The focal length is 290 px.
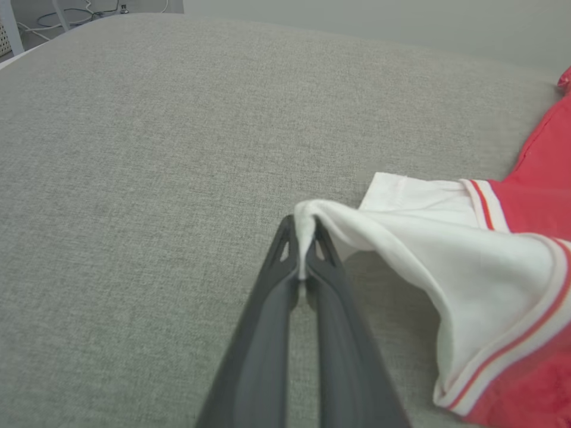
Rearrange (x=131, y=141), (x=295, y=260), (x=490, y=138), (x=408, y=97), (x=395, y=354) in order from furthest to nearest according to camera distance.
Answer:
1. (x=408, y=97)
2. (x=490, y=138)
3. (x=131, y=141)
4. (x=395, y=354)
5. (x=295, y=260)

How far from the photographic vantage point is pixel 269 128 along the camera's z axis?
0.208 meters

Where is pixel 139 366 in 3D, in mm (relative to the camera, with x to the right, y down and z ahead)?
(-62, 64, 123)

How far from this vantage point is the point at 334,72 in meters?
0.267

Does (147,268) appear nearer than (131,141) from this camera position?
Yes

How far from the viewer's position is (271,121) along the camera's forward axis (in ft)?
0.699

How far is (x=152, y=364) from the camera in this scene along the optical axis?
124mm

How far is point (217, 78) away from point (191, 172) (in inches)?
4.45

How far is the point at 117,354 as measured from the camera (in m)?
0.125

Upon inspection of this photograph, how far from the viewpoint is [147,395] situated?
0.119 meters

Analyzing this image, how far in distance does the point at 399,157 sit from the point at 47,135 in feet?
0.800

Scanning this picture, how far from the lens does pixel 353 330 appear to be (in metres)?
0.065

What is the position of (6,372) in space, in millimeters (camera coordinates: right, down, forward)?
(-117, 67, 119)

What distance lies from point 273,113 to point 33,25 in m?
1.581

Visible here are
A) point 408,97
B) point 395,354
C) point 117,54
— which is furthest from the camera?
point 117,54

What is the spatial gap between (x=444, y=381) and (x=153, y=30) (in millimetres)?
402

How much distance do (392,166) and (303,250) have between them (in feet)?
0.443

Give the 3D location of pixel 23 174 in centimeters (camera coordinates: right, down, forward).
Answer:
(-16.0, -2.4, 17.3)

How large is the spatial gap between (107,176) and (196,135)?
6.2 cm

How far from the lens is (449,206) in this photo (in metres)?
0.156

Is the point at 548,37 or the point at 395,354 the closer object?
the point at 395,354

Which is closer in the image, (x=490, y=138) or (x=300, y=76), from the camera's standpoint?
(x=490, y=138)

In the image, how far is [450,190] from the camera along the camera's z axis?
165 millimetres
